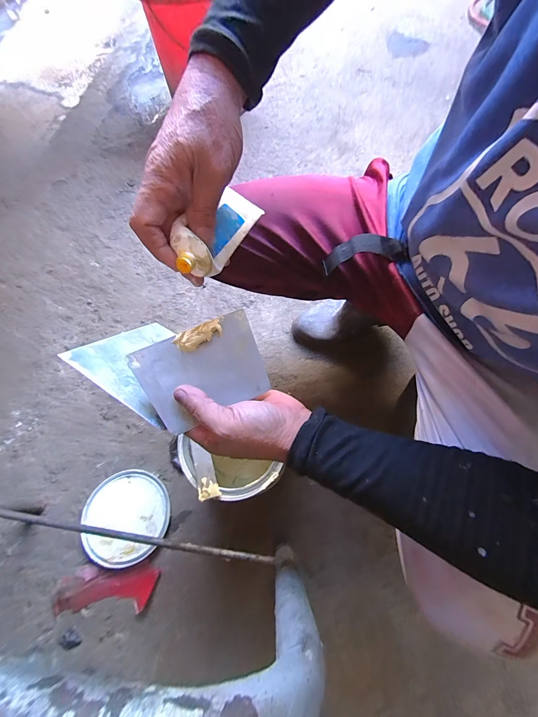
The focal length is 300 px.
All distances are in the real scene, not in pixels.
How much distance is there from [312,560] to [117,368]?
0.448 m

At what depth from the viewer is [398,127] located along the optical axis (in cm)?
98.7

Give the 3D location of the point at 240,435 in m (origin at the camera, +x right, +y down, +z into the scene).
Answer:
(-0.024, 0.063, 0.246)

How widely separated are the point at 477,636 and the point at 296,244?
41.9 centimetres

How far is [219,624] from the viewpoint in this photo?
0.493 metres

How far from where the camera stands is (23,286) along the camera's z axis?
77.3 cm

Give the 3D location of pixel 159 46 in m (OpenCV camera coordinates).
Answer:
(-0.326, -0.930, 0.895)

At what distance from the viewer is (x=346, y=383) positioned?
63.5 centimetres

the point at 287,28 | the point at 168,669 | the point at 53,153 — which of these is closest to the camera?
the point at 287,28

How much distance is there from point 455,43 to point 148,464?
1.755m

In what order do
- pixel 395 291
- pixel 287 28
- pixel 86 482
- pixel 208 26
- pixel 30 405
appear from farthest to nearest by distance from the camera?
pixel 30 405, pixel 86 482, pixel 395 291, pixel 287 28, pixel 208 26

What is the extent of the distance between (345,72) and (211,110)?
119.9cm

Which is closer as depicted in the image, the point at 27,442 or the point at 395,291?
the point at 395,291

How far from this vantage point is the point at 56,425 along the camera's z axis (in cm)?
62.7

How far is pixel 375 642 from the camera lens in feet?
1.534

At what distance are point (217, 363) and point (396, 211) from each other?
30.9 centimetres

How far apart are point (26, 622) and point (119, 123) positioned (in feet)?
4.683

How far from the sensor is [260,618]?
19.16 inches

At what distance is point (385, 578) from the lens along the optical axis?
0.498 m

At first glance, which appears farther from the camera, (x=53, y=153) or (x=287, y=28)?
(x=53, y=153)

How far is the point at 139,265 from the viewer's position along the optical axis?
802 millimetres

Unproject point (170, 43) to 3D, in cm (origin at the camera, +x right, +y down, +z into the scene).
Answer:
(-27.7, -88.7, 84.4)

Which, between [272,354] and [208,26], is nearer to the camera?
[208,26]
